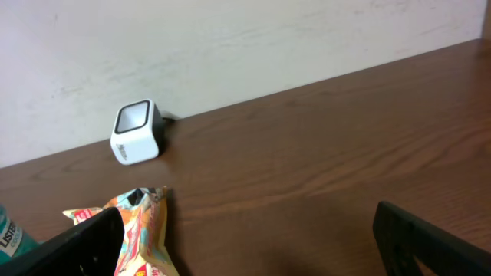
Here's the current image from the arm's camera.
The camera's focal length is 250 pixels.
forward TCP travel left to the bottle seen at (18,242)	5 in.
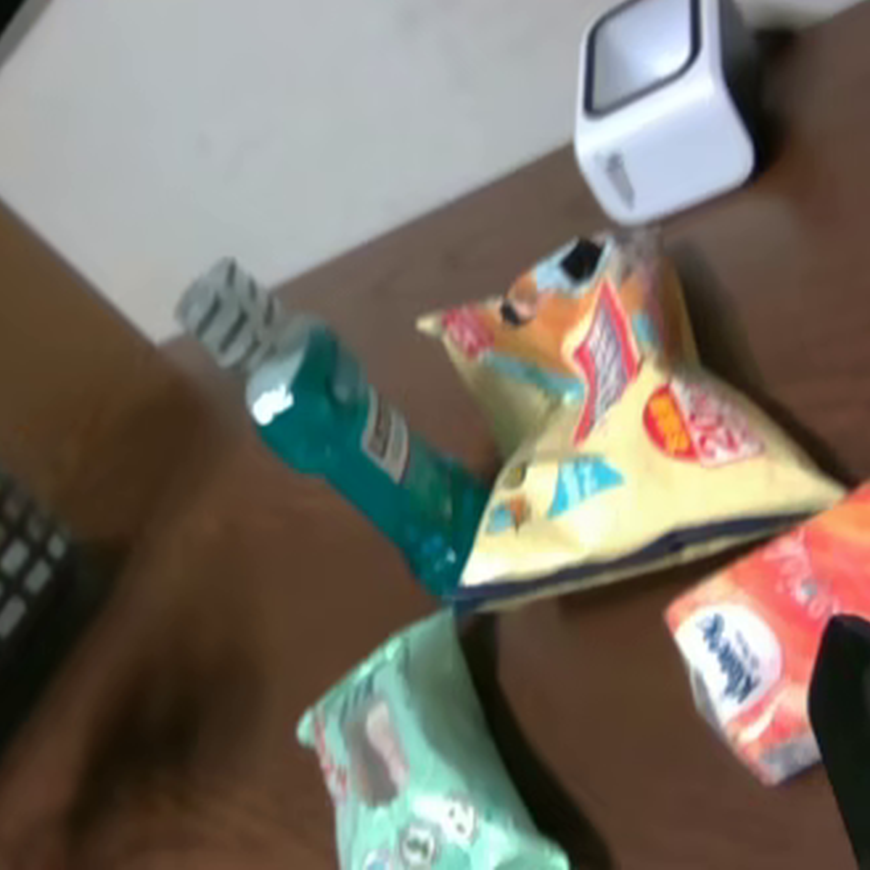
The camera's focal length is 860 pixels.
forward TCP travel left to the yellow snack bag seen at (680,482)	7 in.
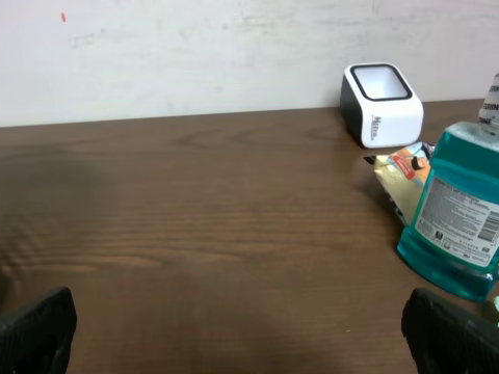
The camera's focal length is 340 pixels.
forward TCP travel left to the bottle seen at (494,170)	5 in.
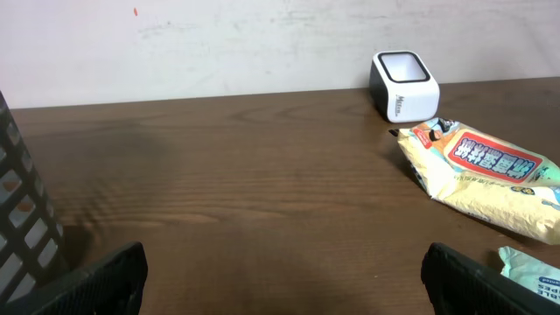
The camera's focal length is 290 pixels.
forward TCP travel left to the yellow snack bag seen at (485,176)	8 in.
